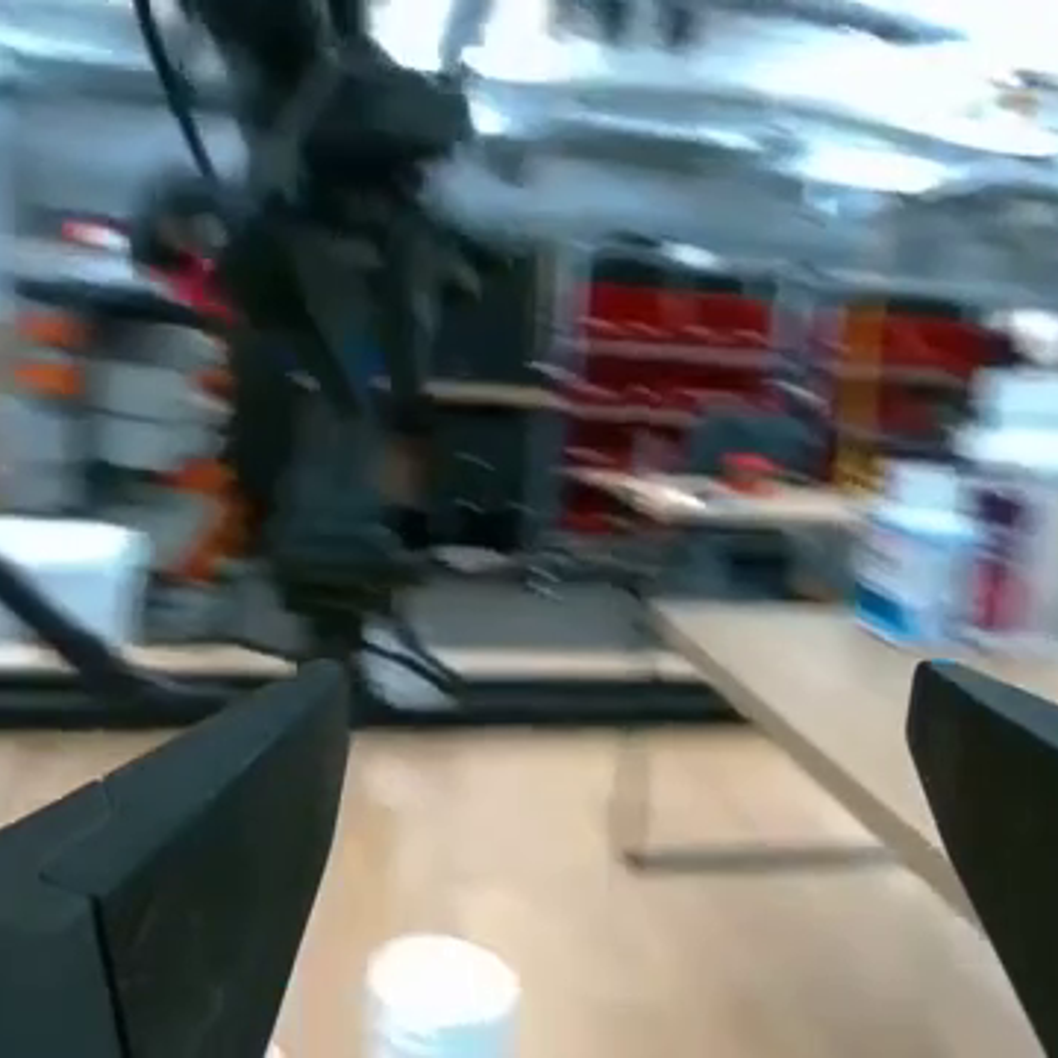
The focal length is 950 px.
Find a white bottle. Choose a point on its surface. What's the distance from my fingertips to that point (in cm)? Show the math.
Where the fingertips would meet: at (627, 693), depth ≈ 10.9 cm
White bottle: at (915, 553), depth ≈ 42.5 cm
Ahead = object depth - fingertip depth = 42.5 - 10.9 = 31.6 cm
Right of the fingertips ≈ 16.0 cm
Down from the fingertips ≈ -0.8 cm
Total distance = √(ahead² + right² + down²) = √(31.6² + 16.0² + (-0.8)²) = 35.4 cm
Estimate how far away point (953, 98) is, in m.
4.210
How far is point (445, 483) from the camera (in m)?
3.785
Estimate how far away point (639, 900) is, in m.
0.479
